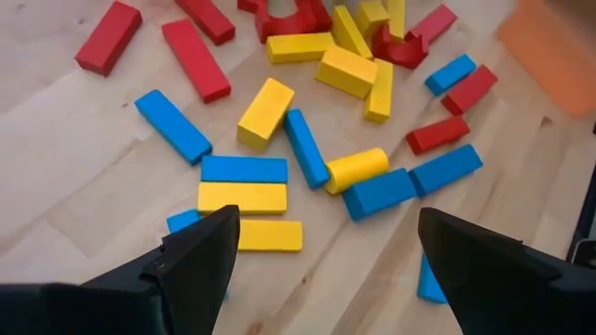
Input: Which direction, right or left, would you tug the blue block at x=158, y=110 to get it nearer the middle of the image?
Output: right
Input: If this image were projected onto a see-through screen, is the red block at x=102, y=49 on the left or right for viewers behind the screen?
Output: right
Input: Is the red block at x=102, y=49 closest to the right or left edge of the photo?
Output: left
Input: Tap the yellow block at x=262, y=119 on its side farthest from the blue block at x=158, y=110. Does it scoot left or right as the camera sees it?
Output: left
